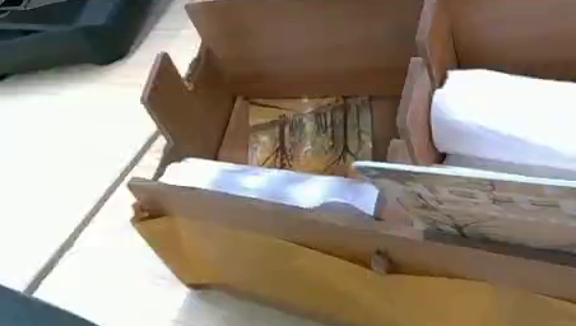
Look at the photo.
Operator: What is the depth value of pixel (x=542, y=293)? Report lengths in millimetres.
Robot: 133 mm.
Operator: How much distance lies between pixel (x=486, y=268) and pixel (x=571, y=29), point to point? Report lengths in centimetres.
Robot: 7.5 cm.
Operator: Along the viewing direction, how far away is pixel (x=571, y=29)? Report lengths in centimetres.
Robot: 15.8 cm.
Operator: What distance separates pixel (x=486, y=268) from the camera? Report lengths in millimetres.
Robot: 134 mm.
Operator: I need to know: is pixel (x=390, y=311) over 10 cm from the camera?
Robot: Yes.
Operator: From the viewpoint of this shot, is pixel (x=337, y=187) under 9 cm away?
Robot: No.
